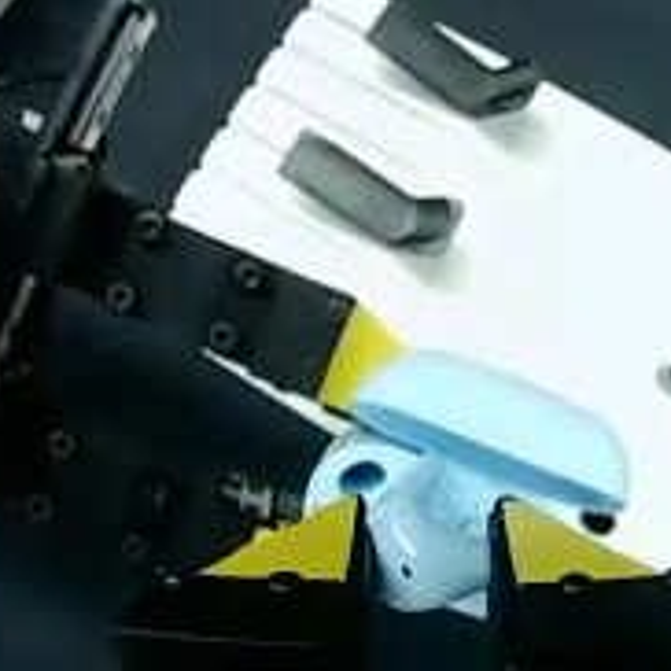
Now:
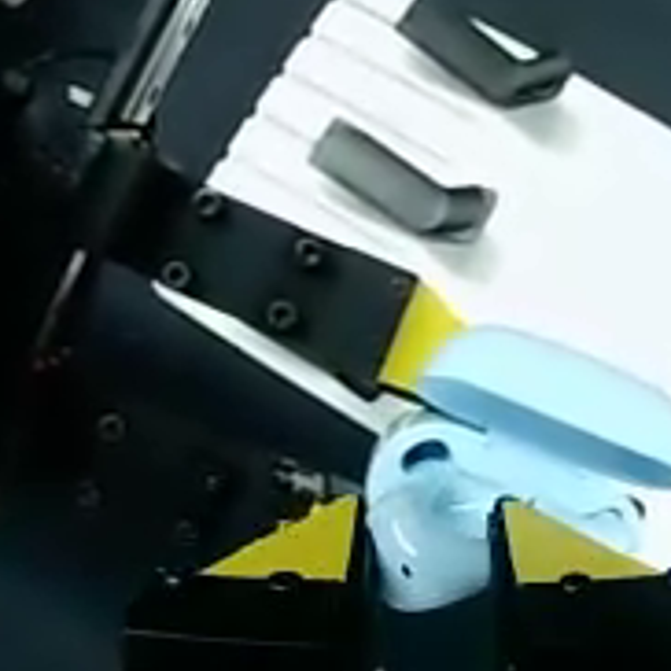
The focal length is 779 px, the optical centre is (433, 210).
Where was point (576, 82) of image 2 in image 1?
[547, 91]
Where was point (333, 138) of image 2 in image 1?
[303, 149]
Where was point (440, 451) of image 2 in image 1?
[375, 472]
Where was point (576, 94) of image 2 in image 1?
[548, 102]
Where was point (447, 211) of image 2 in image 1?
[417, 222]
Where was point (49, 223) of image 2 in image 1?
[5, 244]
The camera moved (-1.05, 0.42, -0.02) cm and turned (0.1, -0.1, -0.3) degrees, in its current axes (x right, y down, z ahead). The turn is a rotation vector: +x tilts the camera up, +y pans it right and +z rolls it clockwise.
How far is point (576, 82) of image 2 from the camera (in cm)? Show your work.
In image 1: (547, 91)
Lens distortion: small
Without the rotation = (547, 91) rotated by (-0.1, 0.1, 0.3) degrees = (549, 93)
Shift in x = 549 - 576 = -27 px
Pixels from centre = 549 - 433 = 116 px
Depth = (focal length * move right - pixels from centre * move ahead) / shift = (779 * (-1.05) - 116 * (-0.02)) / (-27) = (-817.95 - (-2.32)) / (-27) = -815.63 / (-27) = 30.2 cm
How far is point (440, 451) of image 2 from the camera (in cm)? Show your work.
In image 1: (375, 472)
Lens distortion: too large to triangulate
Depth ~ 11.7 cm
